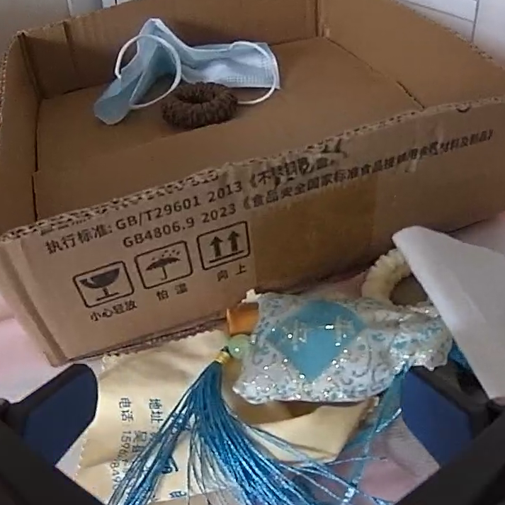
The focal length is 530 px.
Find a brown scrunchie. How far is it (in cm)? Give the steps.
Position in the image: (200, 104)
Edges: (161, 112), (234, 95)
Size in the image = √((234 - 161)² + (112 - 95)²) = 75 px
Real size ≈ 4.7 cm
Distance = focal length · real size / size in the image = 530 · 4.7 / 75 = 33.2 cm
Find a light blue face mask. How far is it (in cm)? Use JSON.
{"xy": [239, 66], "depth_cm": 35.3}
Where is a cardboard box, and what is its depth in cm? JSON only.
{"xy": [113, 235], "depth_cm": 17.9}
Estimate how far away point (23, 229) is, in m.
0.17
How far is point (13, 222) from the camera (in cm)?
21.4
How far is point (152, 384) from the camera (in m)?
0.20
